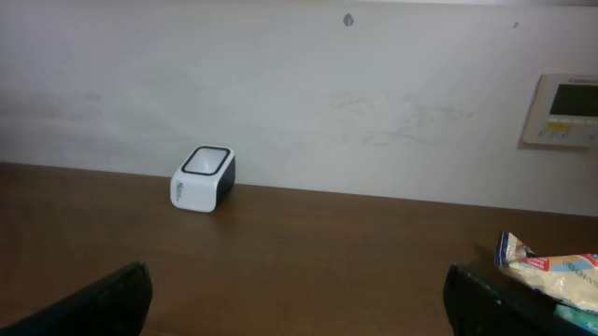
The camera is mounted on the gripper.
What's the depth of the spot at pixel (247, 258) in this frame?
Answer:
Its depth is about 43.6 cm.
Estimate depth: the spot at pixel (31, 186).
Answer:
Close to 62.2 cm.
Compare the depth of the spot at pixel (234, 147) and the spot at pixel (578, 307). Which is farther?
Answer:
Looks like the spot at pixel (234, 147).
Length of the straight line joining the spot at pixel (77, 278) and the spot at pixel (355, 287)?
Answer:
roughly 35.5 cm
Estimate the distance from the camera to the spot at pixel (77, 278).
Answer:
It's roughly 38.2 cm from the lens.
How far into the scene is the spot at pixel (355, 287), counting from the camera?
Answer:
About 38.8 cm.
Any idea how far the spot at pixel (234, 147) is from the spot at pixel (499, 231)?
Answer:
I'd say 53.3 cm.
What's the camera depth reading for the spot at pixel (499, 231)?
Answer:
53.6 cm from the camera.
